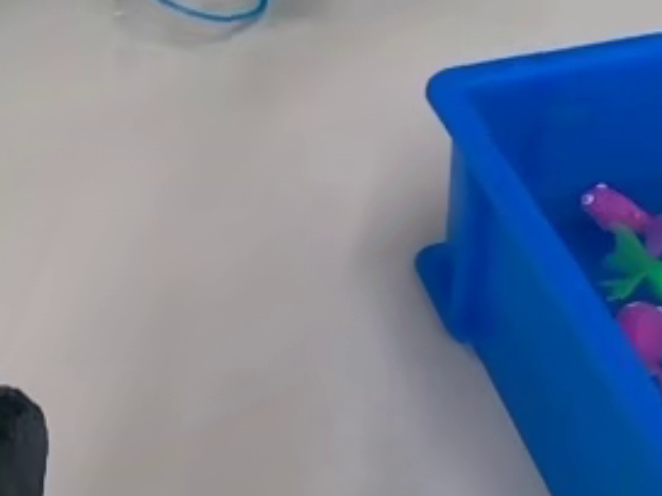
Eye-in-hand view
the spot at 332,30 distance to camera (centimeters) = 46.2
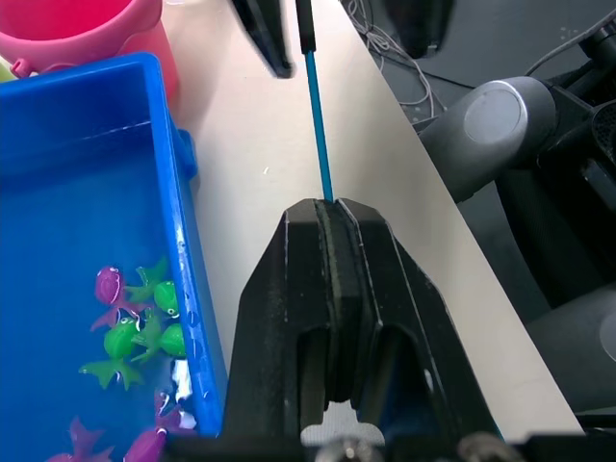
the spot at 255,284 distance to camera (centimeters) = 6.4
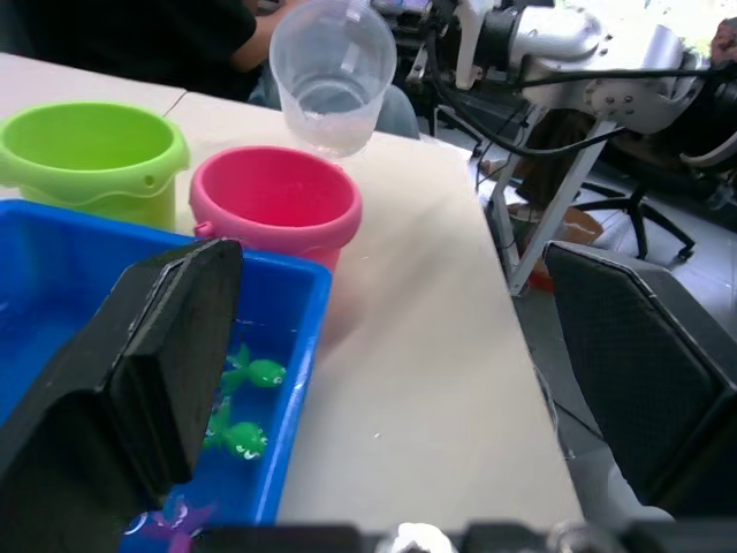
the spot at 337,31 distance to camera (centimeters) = 35.1
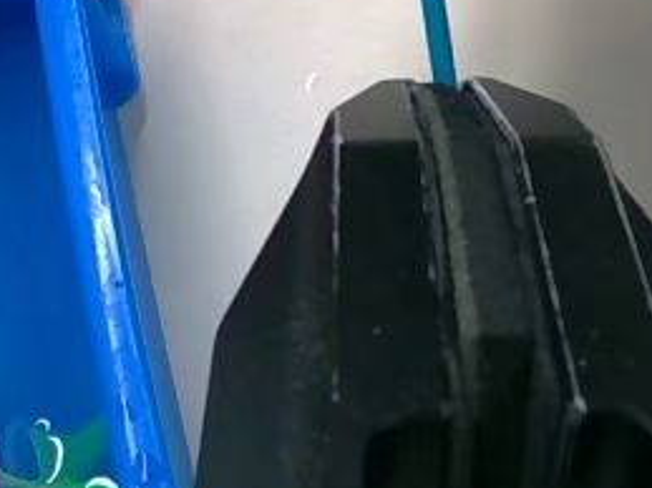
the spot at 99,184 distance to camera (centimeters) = 20.0
